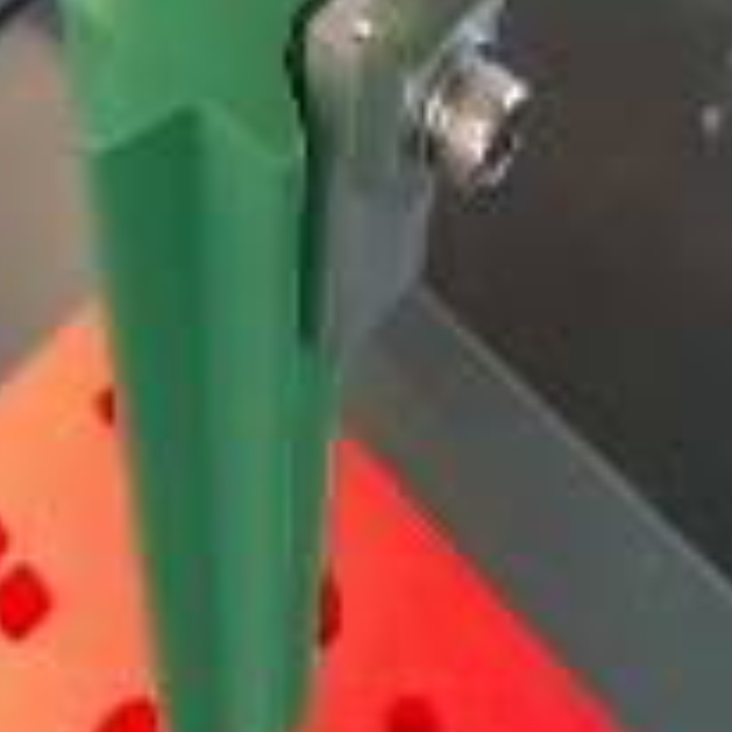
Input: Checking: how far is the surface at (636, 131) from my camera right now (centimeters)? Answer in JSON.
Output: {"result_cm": 40.6}
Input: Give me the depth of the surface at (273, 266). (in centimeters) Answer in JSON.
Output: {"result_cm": 12.5}
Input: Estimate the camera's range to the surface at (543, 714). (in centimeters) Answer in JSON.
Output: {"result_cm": 36.5}
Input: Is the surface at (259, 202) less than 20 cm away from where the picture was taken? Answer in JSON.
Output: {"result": true}
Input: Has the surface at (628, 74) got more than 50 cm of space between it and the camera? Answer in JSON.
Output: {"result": false}
